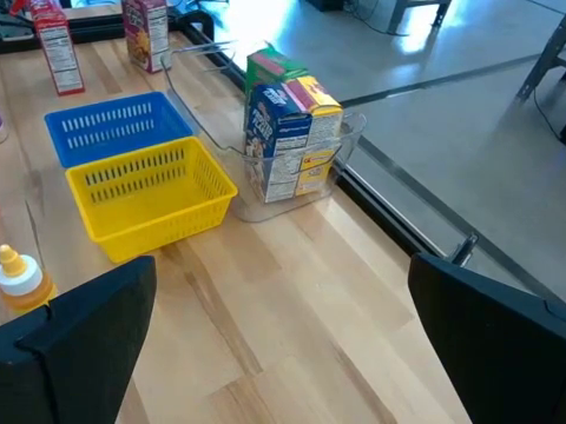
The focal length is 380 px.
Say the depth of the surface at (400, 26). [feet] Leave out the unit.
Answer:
11.3
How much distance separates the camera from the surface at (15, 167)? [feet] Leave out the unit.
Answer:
1.5
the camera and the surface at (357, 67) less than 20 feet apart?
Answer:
Yep
